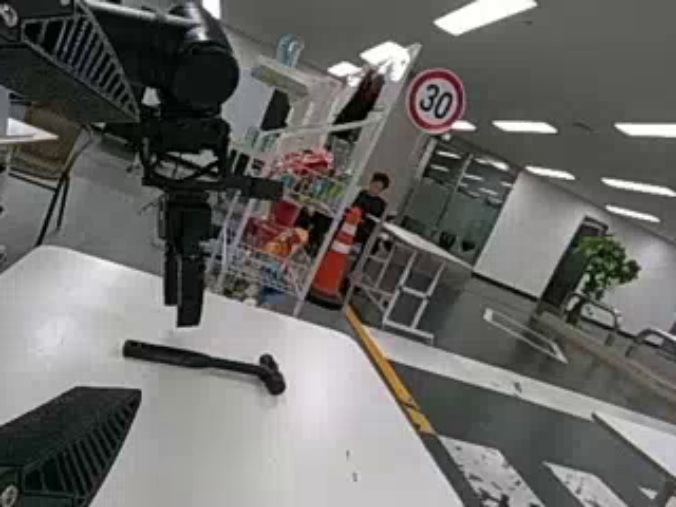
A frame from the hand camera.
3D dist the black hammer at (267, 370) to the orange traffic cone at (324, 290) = 119.7 in
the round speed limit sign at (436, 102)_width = 15.4 in
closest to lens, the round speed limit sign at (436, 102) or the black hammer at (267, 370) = The black hammer
